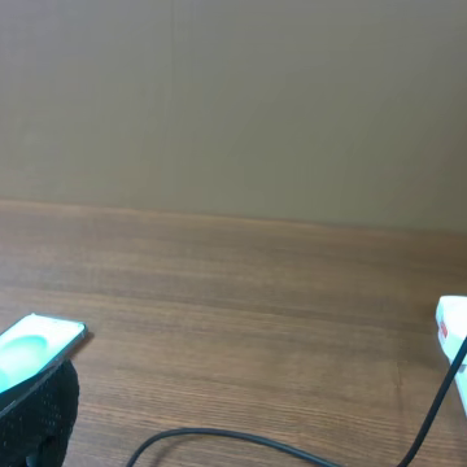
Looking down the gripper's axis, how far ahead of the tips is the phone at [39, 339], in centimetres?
22.2 cm
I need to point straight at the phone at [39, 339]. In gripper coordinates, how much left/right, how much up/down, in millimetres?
214 mm left, 167 mm down
